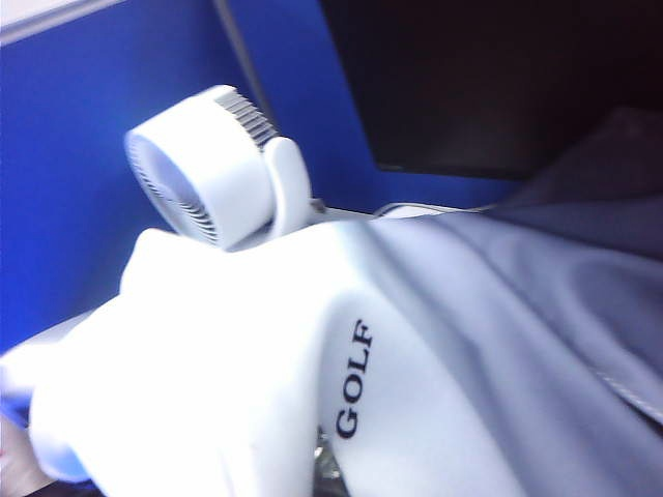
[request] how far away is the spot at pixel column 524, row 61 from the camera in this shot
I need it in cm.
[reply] roughly 35.1 centimeters
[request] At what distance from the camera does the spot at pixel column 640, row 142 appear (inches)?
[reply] roughly 13.1 inches
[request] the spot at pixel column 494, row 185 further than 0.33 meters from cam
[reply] yes
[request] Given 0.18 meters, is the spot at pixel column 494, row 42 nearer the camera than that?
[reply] no
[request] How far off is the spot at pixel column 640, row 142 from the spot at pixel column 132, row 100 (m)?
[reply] roughly 0.674 meters
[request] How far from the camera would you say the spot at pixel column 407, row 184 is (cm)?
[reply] roughly 75.6 centimeters
